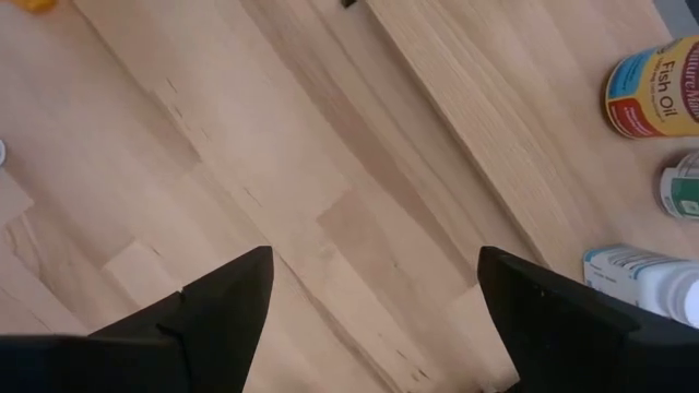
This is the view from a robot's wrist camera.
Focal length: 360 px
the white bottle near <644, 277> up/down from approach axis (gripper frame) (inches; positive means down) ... 3.5
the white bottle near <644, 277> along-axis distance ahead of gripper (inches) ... 4.9
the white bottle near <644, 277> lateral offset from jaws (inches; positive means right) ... 8.1
